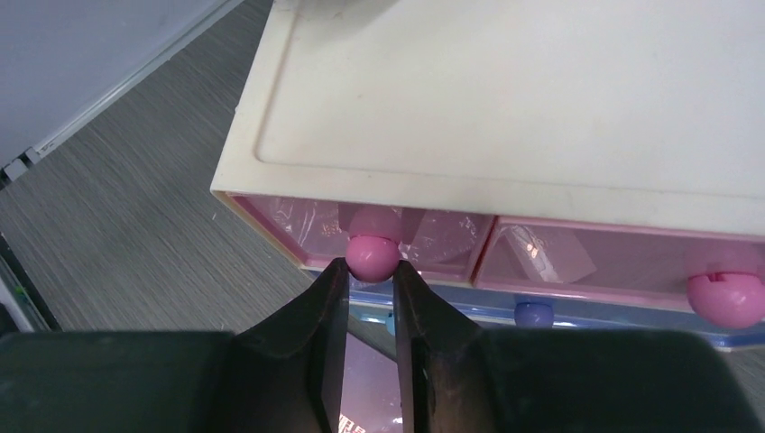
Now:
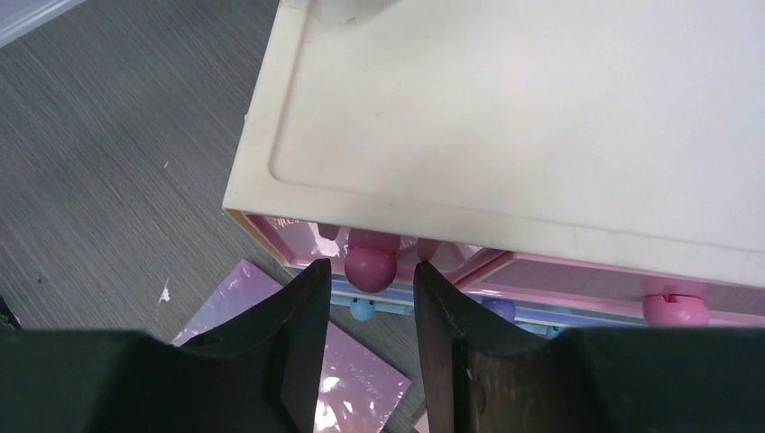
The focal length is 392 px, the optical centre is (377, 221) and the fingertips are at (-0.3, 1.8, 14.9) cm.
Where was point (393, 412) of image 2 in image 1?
out of view
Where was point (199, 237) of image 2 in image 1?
[249, 282]
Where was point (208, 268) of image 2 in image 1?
[259, 311]
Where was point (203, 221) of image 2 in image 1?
[251, 266]
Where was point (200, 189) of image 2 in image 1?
[246, 235]
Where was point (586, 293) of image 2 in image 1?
[624, 285]
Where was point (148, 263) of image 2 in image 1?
[203, 312]
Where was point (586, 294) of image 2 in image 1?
[625, 286]
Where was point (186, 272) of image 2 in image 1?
[239, 318]
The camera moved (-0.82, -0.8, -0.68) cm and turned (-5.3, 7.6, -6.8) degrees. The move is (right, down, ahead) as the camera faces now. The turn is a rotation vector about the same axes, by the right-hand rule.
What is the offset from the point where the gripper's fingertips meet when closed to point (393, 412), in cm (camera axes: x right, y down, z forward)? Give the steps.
Same point in image 1: out of view, so can't triangulate
Depth ≈ 30.6 cm
Right of the camera ≈ 1.3 cm
Down from the camera ≈ 15.1 cm
From the fingertips = (right, down, depth) - fingertips = (1.3, 15.1, 30.6) - (-0.3, 1.8, 14.9) = (1.6, 13.3, 15.7) cm
Between the fingers? no
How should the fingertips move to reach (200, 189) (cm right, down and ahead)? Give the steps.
Same point in image 1: (246, 235)
Lens distortion: small, but the point shifts too little to triangulate reliably
Depth ≈ 35.5 cm
Right of the camera ≈ -16.2 cm
Down from the camera ≈ -2.9 cm
From the fingertips = (right, down, depth) - fingertips = (-16.2, -2.9, 35.5) - (-0.3, 1.8, 14.9) = (-15.9, -4.7, 20.6) cm
Between the fingers? no
